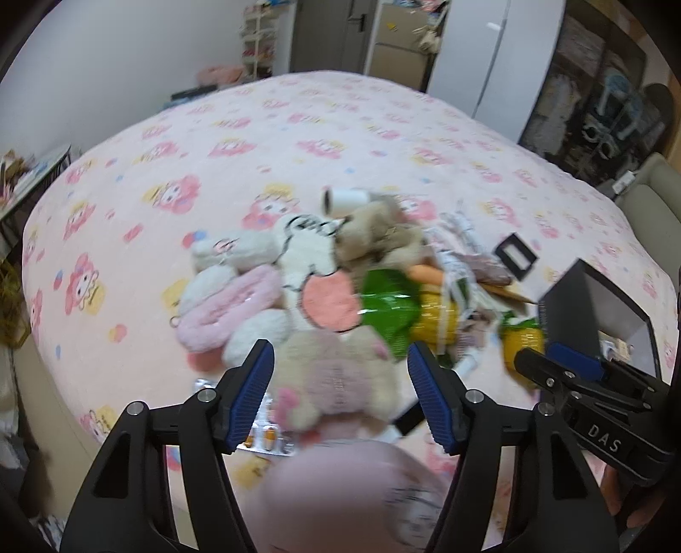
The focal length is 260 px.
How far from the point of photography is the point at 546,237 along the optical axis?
0.43 meters

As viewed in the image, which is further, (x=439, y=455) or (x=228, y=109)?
(x=228, y=109)

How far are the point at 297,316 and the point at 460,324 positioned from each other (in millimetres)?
158

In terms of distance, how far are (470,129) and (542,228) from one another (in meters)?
0.53

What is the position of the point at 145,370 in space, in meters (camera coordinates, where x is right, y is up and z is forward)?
(-0.189, -0.091, 0.194)

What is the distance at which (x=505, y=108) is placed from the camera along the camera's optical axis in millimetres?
1250

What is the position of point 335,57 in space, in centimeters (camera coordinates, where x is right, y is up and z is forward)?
(-2.3, 207.1, 180.8)

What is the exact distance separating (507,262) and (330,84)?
0.96m

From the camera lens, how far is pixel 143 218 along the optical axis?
0.28 m

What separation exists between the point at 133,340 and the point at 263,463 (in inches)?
7.06

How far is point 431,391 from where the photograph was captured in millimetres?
83

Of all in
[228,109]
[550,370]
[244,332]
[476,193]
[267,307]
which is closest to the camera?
[550,370]

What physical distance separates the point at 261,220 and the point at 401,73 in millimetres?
1950

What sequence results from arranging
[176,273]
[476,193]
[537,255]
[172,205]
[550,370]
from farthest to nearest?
[476,193] → [537,255] → [172,205] → [176,273] → [550,370]

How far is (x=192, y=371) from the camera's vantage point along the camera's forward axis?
0.21 m

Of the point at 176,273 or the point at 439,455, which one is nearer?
the point at 439,455

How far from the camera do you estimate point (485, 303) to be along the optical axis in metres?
0.27

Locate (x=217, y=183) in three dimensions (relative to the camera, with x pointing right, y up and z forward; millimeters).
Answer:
(-182, 142, 346)

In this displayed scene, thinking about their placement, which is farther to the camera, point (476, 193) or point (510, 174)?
point (510, 174)

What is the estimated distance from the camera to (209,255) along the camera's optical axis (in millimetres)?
244

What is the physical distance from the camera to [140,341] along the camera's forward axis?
20.7 cm

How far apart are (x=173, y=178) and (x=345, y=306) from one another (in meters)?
0.34

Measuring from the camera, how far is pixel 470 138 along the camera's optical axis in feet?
2.24
